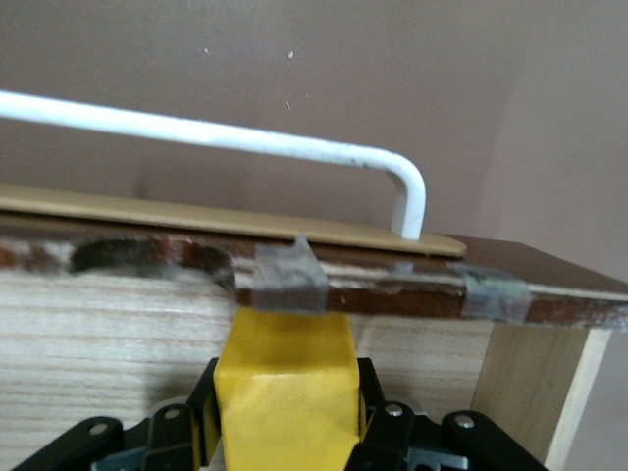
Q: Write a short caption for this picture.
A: Yellow block at a black gripper below a white handle
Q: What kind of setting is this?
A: It is a close view of a worn, taped piece of wooden furniture or a similar structure against a plain brownish-grey background.
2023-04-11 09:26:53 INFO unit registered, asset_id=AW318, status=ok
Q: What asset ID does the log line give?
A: AW318
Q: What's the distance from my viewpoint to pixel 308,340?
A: 13.8cm
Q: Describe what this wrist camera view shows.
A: A black gripper at the bottom of the view is next to a yellow block, in front of a pale wood-grained surface. Above it is a worn brown edge with pieces of grey tape on it, and a white bar with a bent end rises from a tan strip. The background is a plain brownish grey.
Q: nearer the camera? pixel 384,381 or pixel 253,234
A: Pixel 253,234
